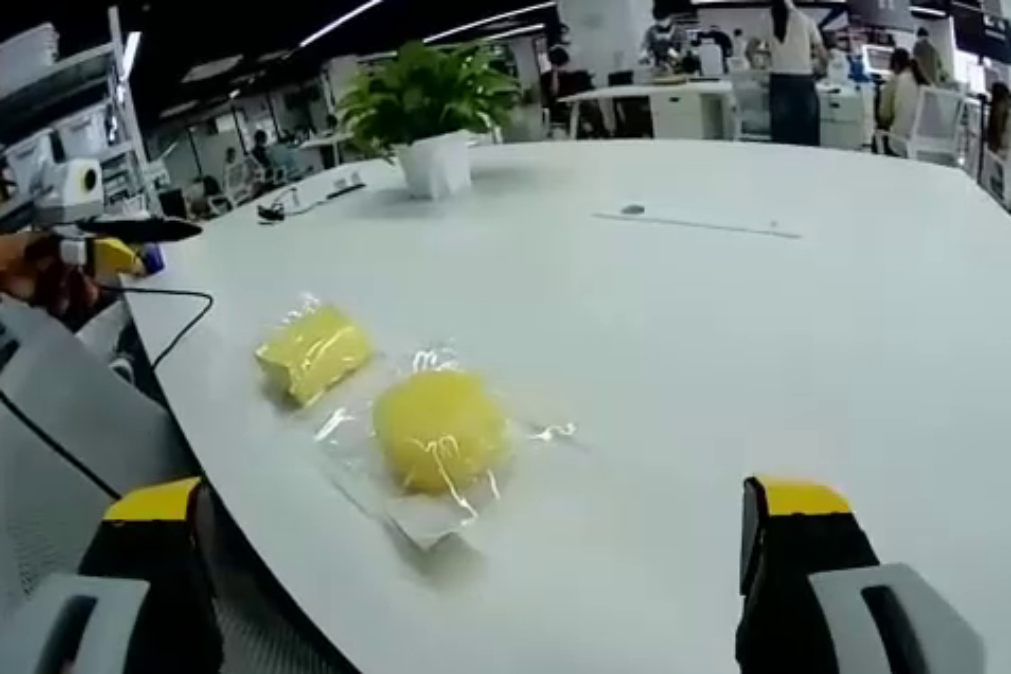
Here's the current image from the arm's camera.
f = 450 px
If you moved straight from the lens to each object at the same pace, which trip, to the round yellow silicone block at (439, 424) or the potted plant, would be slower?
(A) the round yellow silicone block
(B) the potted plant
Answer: B
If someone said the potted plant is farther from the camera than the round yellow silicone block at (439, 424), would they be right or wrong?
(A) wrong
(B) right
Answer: B
